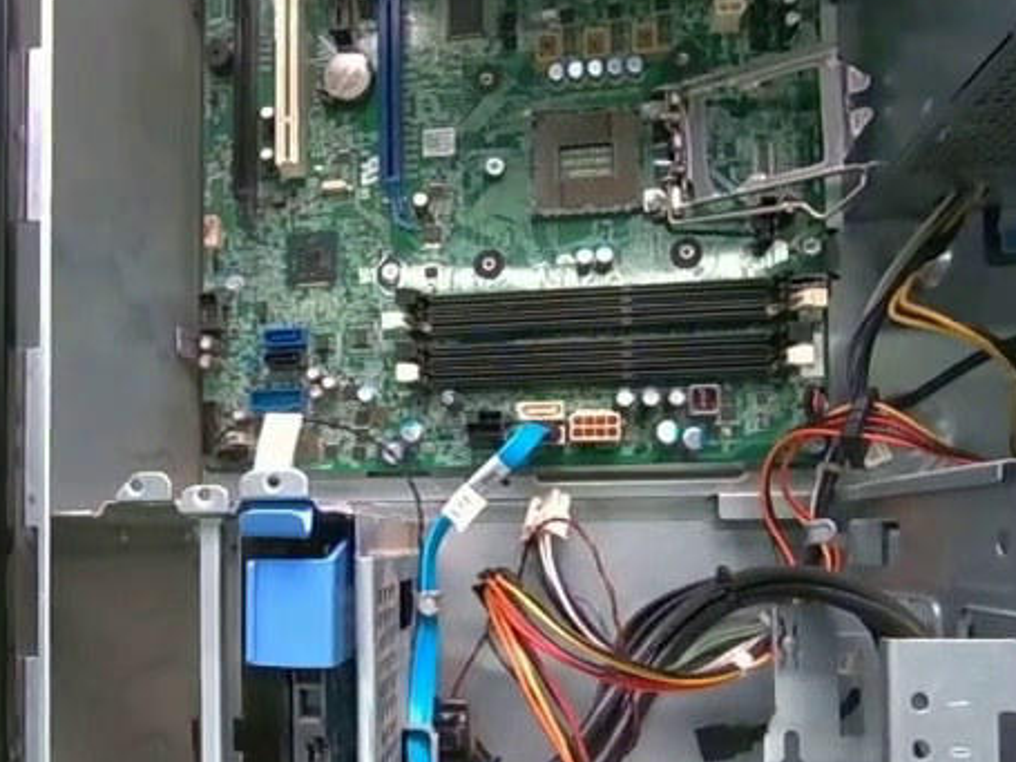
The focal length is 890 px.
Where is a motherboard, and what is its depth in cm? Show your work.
Position in the image: (519, 193)
Edge pixels: (204, 218), (825, 218)
Span in pixels = 825 - 204 = 621 px
Real span ~ 24.2 cm
Depth = focal length * real span / span in pixels = 890 * 24.2 / 621 = 34.7 cm
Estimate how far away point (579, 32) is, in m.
0.34
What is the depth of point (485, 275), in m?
0.35
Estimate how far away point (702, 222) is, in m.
0.33
